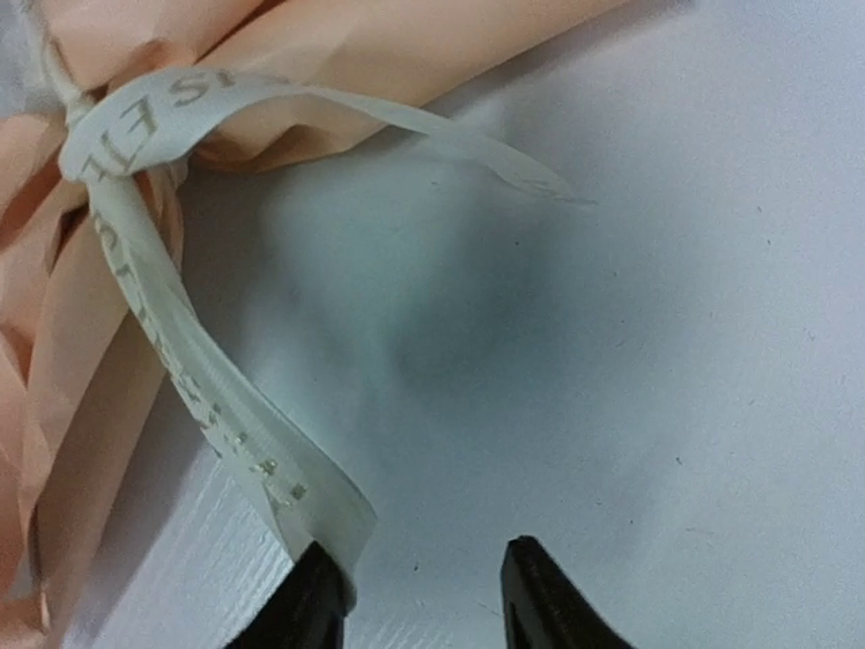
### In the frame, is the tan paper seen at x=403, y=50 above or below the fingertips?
above

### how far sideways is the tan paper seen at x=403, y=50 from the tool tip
left: 0.7 cm

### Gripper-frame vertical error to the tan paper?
up: 10.2 cm

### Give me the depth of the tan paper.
roughly 9.6 cm

